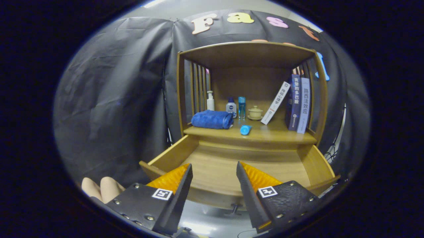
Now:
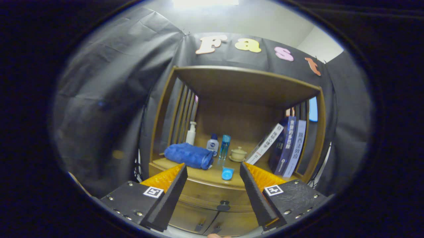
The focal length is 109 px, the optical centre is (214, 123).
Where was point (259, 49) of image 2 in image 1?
[252, 20]
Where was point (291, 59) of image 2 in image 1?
[286, 26]
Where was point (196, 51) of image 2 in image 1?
[192, 32]
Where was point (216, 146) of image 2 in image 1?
[234, 108]
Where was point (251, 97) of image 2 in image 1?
[255, 61]
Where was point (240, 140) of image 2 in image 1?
[254, 100]
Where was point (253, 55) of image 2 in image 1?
[248, 25]
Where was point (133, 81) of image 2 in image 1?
[145, 72]
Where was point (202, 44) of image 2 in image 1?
[195, 25]
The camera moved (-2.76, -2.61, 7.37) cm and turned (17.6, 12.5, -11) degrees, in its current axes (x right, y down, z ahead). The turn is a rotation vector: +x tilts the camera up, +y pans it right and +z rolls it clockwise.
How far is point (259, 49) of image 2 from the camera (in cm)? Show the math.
Match in image 1: (252, 20)
Lens distortion: too large to triangulate
Estimated depth ~ 73.1 cm
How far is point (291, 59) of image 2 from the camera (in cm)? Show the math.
Match in image 1: (286, 26)
Lens distortion: too large to triangulate
Estimated depth ~ 67.2 cm
